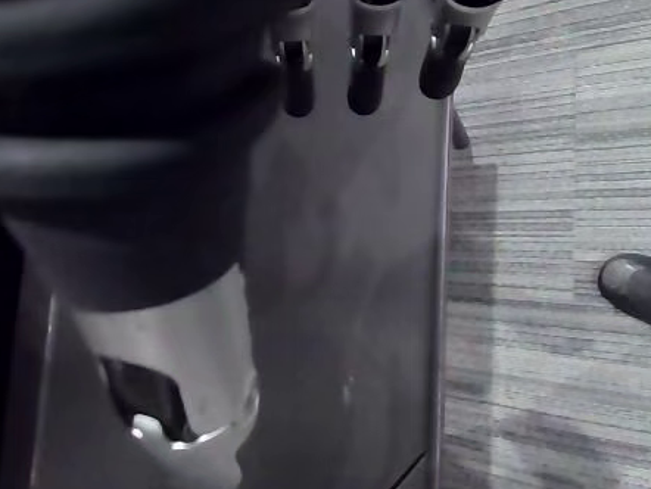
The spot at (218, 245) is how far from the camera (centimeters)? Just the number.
6.8

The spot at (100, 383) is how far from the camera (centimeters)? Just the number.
11.0

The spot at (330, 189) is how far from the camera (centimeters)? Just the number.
23.5

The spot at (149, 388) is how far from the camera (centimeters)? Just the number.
7.1

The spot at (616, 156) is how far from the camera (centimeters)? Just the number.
59.4

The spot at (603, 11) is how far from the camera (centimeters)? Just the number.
62.3

